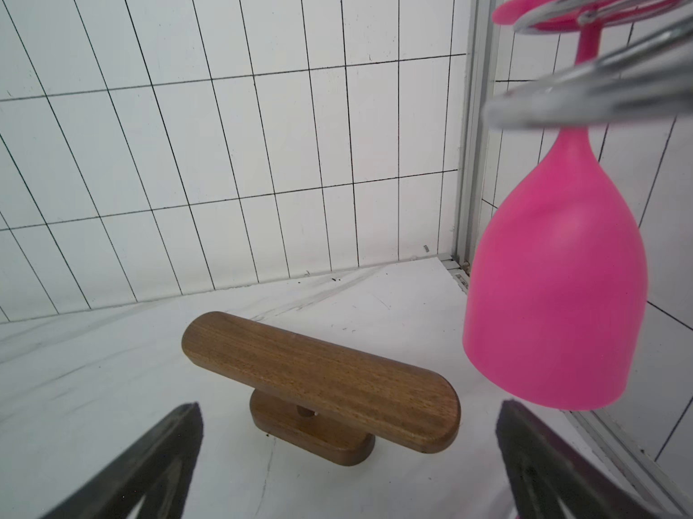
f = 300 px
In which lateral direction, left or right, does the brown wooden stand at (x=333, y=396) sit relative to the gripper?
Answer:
left
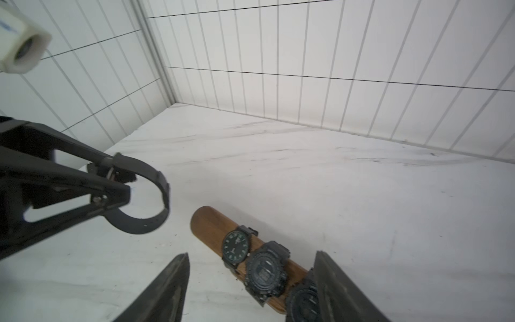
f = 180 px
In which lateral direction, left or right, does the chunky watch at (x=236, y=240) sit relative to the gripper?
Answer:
left
